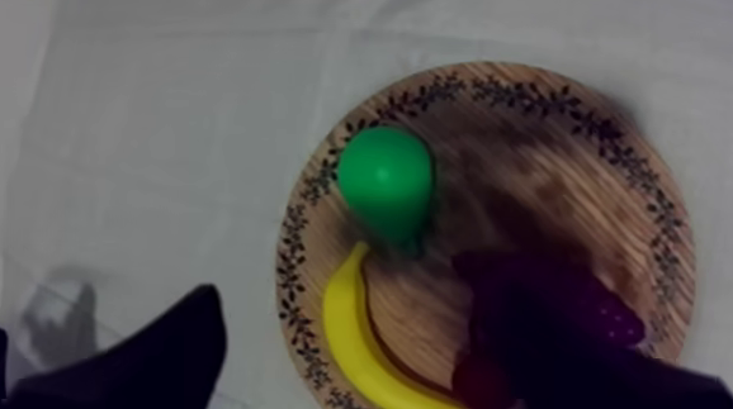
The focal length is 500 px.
(1) I need to know which is nearer the camera, the round wooden board located at column 524, row 188 or the spot at pixel column 137, row 122.
Solution: It looks like the round wooden board located at column 524, row 188 is nearer.
(2) checking depth order, the pear located at column 384, row 181 or the spot at pixel column 0, row 138 nearer the camera?
Solution: Going with the pear located at column 384, row 181.
(3) From the camera, how far is the banana located at column 370, row 357? Round it.
Solution: Around 13 inches.
(4) depth of the spot at pixel column 275, row 279
Round it.
Solution: It's roughly 15 inches from the lens.
(5) please estimate depth for the spot at pixel column 523, row 139
Round it.
Solution: Roughly 13 inches.
